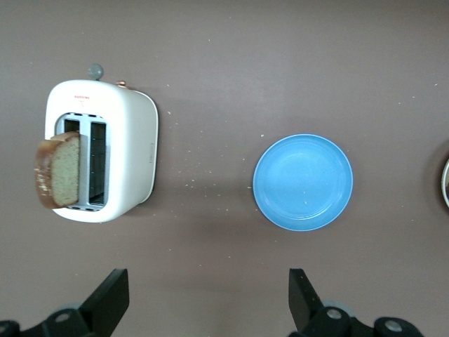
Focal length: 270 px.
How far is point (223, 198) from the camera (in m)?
0.58
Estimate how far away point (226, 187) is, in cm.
57.5
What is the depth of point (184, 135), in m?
0.56
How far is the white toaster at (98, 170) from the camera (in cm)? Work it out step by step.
True size ≈ 21.5 cm
Edge pixels: (96, 222), (103, 82)
Size in the image = √((103 - 96)² + (222 - 82)²) = 140 px
Depth = focal length × true size / size in the image = 270 × 21.5 / 140 = 41.5 cm
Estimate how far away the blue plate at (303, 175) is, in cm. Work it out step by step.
True size ≈ 19.7 cm
Edge pixels: (253, 182), (352, 182)
Size in the image = 352 - 253 = 99 px
Depth = focal length × true size / size in the image = 270 × 19.7 / 99 = 53.7 cm
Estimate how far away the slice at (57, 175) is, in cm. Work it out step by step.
True size ≈ 10.2 cm
Edge pixels: (57, 135), (57, 208)
Size in the image = 208 - 135 = 73 px
Depth = focal length × true size / size in the image = 270 × 10.2 / 73 = 37.7 cm
